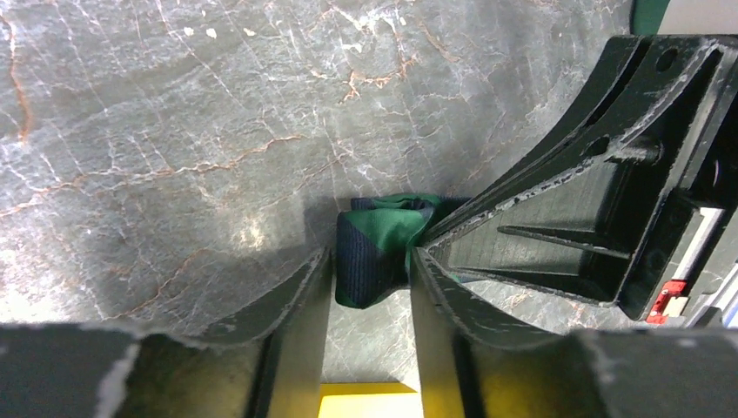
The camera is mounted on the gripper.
distance from camera to the spot at pixel (10, 268)? Report lengths in m. -> 0.099
Let me know the depth of the spot at pixel (78, 50). Report lengths in m. -> 0.107
Say which is more distant from the camera: the spot at pixel (485, 325) or the spot at pixel (197, 180). -> spot at pixel (197, 180)
